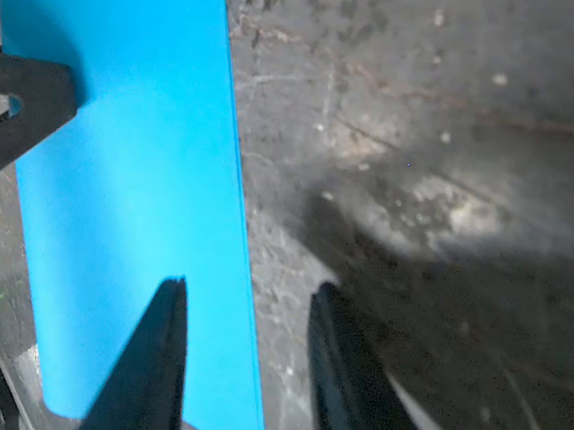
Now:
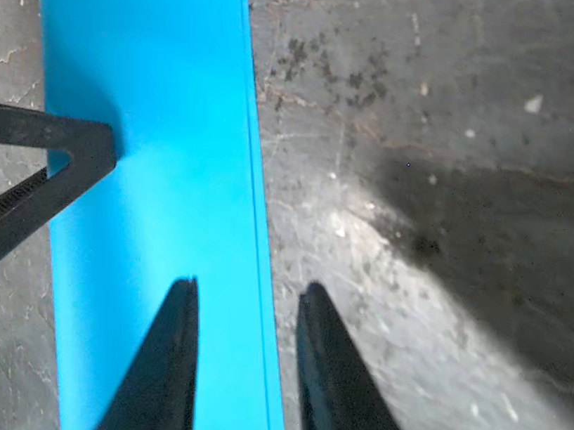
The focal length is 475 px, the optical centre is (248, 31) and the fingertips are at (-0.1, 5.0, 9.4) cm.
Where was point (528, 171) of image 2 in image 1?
out of view
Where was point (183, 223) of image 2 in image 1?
[153, 175]
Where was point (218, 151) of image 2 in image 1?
[189, 96]
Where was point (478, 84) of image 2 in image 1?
[515, 11]
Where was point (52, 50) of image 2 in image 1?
out of view
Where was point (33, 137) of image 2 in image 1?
out of view
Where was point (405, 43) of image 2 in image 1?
out of view
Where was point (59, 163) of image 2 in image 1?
[19, 105]
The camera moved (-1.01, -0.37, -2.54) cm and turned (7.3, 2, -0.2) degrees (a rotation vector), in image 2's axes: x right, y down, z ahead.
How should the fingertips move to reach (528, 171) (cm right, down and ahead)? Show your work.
Match in image 1: out of view, so can't triangulate
Depth by eye ≈ 8.7 cm
Right of the camera ≈ 5.1 cm
Down from the camera ≈ 2.4 cm
From the fingertips = (right, down, depth) - fingertips = (5.1, 2.4, 8.7) - (-0.1, 5.0, 9.4) = (5.2, -2.6, -0.7) cm
Between the fingers? no
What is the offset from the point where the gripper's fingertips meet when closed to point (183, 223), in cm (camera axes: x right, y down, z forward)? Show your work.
Match in image 1: (153, 175)
Lens distortion: small
With the camera's turn undone = (153, 175) rotated by (-7.3, -2, 0.2) degrees = (130, 245)
Shift in x = 130 - 183 = -53 px
Pixels from centre = 130 - 248 = -118 px
Depth = (focal length * move right - pixels from centre * move ahead) / shift = (475 * (-1.01) - (-118) * (-2.54)) / (-53) = (-479.75 - 299.72) / (-53) = -779.47 / (-53) = 14.7 cm
Right of the camera ≈ -2.0 cm
Down from the camera ≈ 5.5 cm
From the fingertips = (right, down, depth) - fingertips = (-2.0, 5.5, 14.7) - (-0.1, 5.0, 9.4) = (-1.9, 0.5, 5.3) cm
Between the fingers? no
